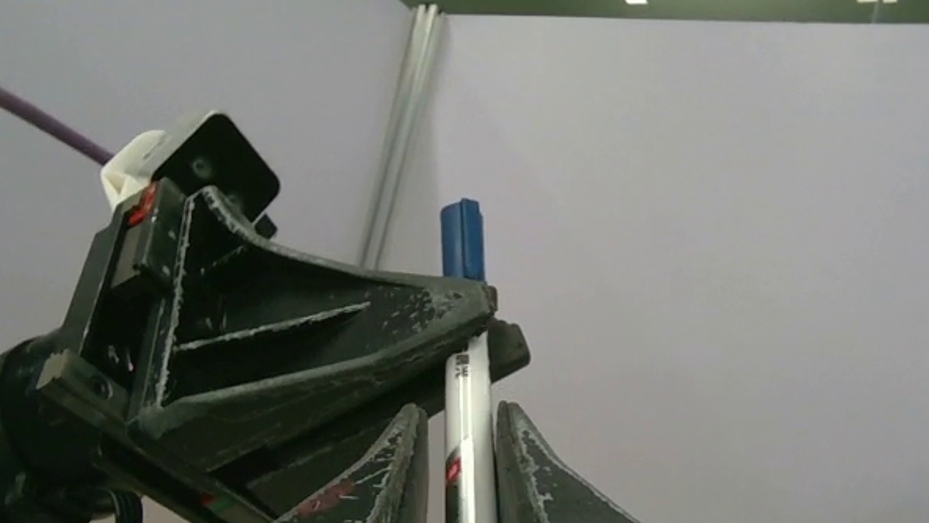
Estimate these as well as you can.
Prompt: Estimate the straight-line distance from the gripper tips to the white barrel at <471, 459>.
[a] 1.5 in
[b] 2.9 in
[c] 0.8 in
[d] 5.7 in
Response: [c]

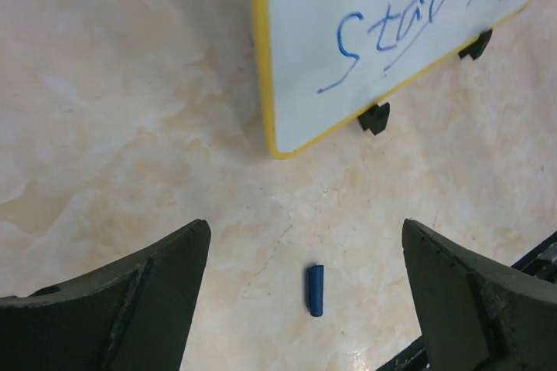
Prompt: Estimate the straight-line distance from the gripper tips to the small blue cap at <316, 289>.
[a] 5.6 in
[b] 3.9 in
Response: [a]

